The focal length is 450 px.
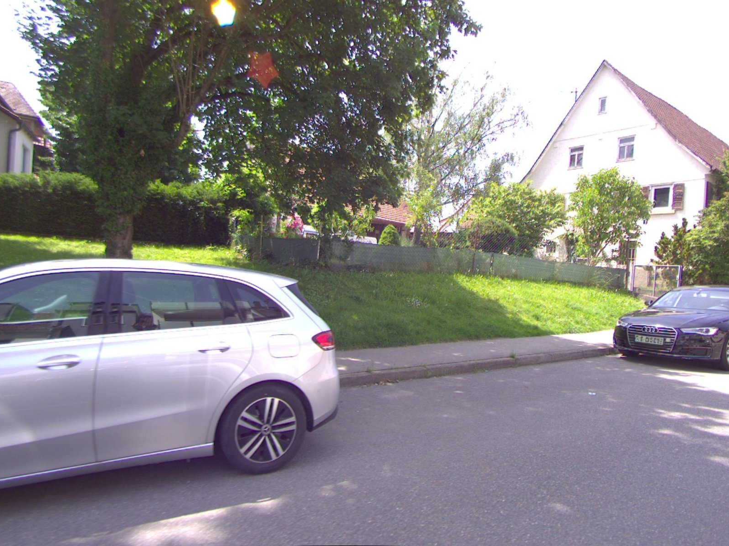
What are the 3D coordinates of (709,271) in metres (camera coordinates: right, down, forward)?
(14.49, -0.04, 19.37)

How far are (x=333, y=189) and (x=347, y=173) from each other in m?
0.54

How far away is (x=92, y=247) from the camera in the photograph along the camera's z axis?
1355 centimetres

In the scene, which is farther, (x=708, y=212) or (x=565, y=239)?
(x=565, y=239)

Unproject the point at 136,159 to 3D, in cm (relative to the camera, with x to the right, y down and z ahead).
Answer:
(-507, -244, 984)

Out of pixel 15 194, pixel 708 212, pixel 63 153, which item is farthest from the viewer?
pixel 63 153

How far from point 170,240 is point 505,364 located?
13111 mm

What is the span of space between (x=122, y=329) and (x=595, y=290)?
48.0ft

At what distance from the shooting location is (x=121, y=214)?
10020 millimetres

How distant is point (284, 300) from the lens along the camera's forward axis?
359 centimetres

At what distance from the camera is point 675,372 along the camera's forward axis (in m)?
7.37

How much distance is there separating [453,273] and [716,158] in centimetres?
1697

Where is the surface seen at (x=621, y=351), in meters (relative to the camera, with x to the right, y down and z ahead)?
(5.31, 1.56, 9.43)

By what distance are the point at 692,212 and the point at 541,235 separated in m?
6.33

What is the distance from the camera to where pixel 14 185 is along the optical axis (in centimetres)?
1461

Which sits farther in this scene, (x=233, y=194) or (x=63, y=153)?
(x=63, y=153)

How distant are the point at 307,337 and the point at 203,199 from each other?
14395 millimetres

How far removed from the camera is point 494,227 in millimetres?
16961

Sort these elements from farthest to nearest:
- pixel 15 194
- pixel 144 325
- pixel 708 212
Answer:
1. pixel 708 212
2. pixel 15 194
3. pixel 144 325

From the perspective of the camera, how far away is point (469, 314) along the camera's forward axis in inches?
416

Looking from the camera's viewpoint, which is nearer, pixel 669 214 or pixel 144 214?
pixel 144 214

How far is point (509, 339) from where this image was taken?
947 cm

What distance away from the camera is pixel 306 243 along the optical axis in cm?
1203
